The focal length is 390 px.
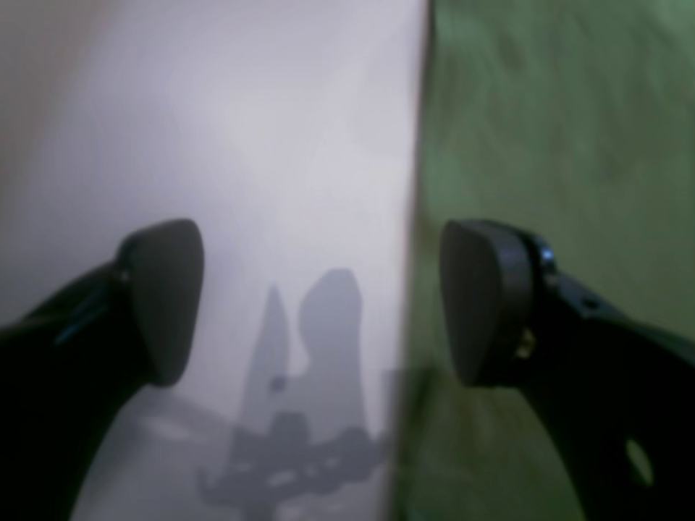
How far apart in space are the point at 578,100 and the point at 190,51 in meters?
0.177

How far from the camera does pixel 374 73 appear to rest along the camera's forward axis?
7.08 inches

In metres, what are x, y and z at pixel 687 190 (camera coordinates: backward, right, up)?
(-0.181, 0.152, 0.031)

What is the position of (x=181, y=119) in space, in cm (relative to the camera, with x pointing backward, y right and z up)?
(-17.7, -7.6, 6.5)

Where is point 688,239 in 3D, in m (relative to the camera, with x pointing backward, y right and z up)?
(-0.182, 0.153, 0.009)

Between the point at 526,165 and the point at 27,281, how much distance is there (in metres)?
0.234

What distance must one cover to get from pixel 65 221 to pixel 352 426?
16.2cm

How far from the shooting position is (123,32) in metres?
0.176

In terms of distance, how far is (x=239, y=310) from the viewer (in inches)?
6.96

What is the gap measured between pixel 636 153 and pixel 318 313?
6.27 inches

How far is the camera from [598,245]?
18.2 centimetres

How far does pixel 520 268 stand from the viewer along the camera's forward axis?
7.2 centimetres

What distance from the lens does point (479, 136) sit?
0.180 metres

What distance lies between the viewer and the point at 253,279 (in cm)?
17.7

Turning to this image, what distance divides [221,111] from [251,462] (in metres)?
0.161

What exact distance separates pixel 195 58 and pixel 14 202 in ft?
0.350

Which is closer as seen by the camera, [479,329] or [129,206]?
[479,329]

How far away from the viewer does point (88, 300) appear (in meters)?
0.065

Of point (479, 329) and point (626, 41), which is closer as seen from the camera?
point (479, 329)

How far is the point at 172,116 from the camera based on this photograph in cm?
17.7

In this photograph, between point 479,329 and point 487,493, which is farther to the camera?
point 487,493
